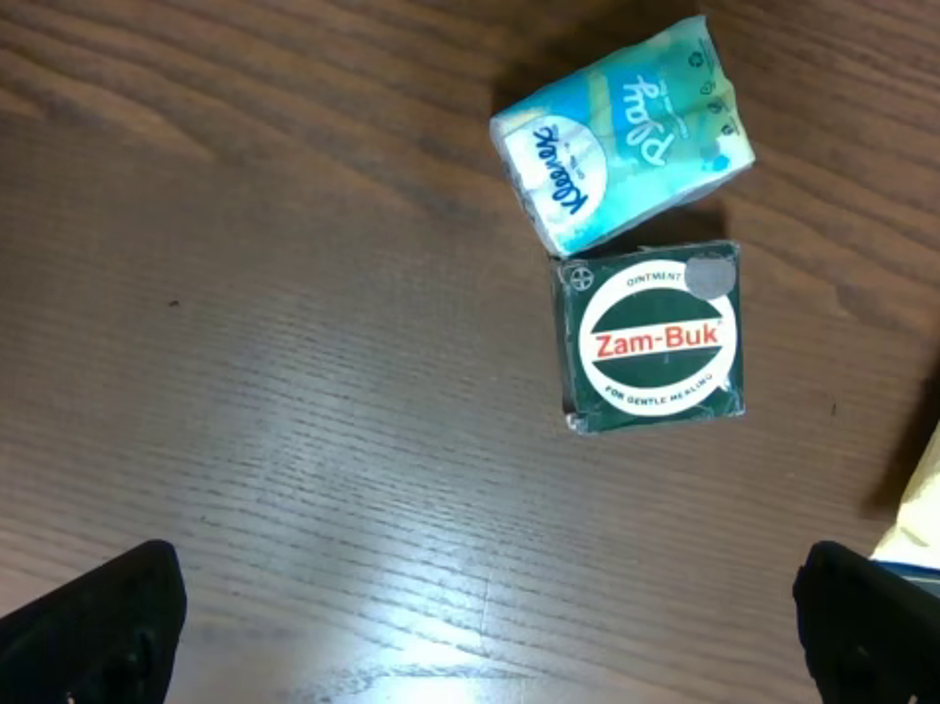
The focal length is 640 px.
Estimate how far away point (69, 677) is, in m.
0.074
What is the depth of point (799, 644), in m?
0.278
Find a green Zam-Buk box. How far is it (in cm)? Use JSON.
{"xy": [647, 317], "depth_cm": 22.3}
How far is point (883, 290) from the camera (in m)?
0.248
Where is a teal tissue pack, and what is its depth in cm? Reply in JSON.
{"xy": [622, 140], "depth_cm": 20.2}
